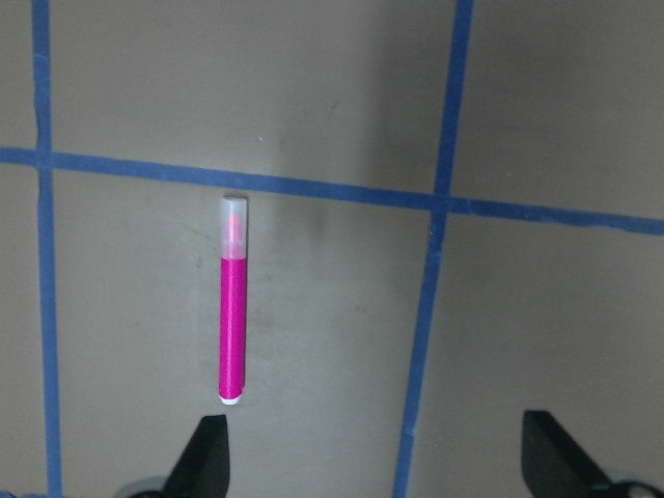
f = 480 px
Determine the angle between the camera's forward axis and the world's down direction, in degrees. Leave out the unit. 13
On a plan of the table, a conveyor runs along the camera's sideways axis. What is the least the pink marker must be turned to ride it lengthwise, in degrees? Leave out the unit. 86
